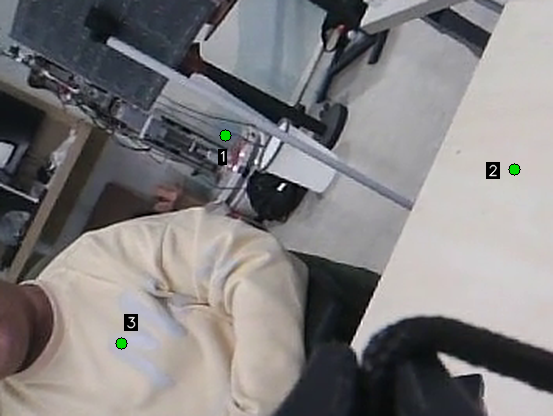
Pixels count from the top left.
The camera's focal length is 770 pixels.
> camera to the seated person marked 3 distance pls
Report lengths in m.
Measured from the camera, the seated person marked 3 is 1.24 m away.
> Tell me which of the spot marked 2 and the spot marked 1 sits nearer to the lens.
Of the spot marked 2 and the spot marked 1, nearest the camera position is the spot marked 2.
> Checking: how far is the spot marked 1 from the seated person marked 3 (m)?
The direct distance between the spot marked 1 and the seated person marked 3 works out to 2.85 m.
